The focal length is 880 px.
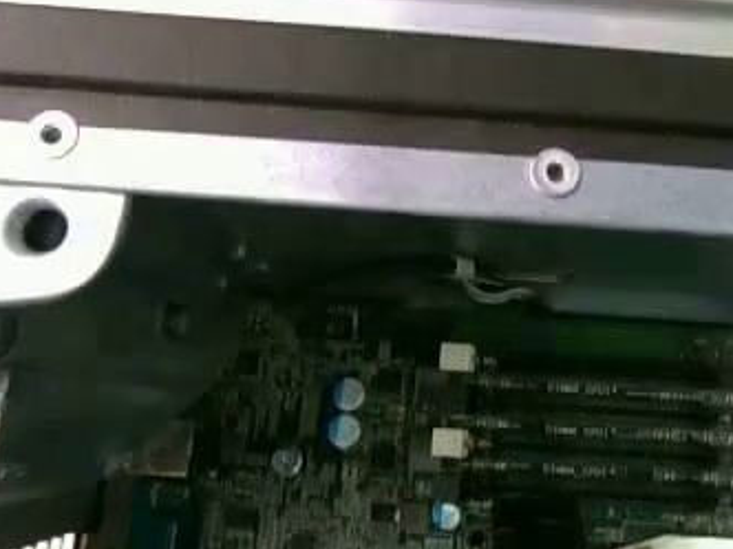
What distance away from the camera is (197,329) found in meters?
0.164

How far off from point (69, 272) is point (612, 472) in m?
0.171

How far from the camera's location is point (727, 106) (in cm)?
8.4

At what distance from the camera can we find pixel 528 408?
0.745 feet

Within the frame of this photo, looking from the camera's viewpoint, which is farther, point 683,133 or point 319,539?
point 319,539

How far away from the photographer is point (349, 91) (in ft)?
0.287

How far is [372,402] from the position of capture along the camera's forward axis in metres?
0.234

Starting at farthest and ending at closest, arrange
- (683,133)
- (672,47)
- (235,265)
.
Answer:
1. (672,47)
2. (235,265)
3. (683,133)

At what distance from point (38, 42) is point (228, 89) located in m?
0.020

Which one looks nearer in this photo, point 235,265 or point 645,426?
point 235,265

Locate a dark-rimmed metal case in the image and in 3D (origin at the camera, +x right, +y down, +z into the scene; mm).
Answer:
(444, 82), at (8, -19, 87)

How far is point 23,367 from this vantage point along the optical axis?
0.106 m

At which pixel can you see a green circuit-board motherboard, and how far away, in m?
[312, 514], 0.231 m

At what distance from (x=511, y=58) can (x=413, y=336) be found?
0.506 ft

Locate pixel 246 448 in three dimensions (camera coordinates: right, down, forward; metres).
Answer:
(-0.030, 0.044, 0.235)

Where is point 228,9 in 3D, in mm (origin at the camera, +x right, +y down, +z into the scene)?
(-42, -81, 270)

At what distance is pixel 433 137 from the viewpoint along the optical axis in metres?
0.087

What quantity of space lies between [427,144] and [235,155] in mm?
19

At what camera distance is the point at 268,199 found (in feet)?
0.287
